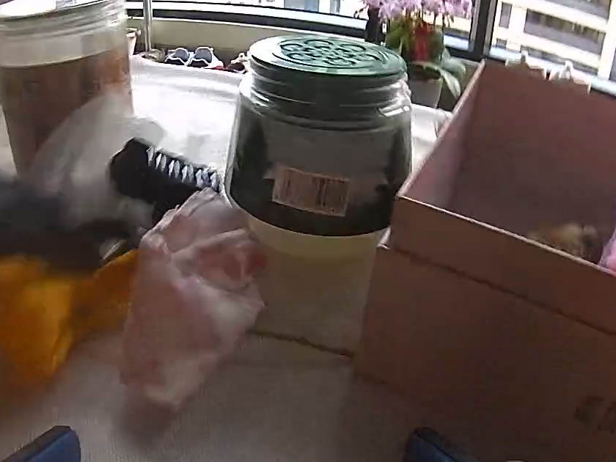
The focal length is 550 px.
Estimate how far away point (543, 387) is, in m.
0.15
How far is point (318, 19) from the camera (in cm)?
202.0
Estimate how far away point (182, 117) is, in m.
0.36
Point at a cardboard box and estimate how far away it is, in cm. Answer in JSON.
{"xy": [529, 353], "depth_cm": 14.3}
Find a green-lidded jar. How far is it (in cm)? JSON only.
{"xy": [321, 154], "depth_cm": 19.9}
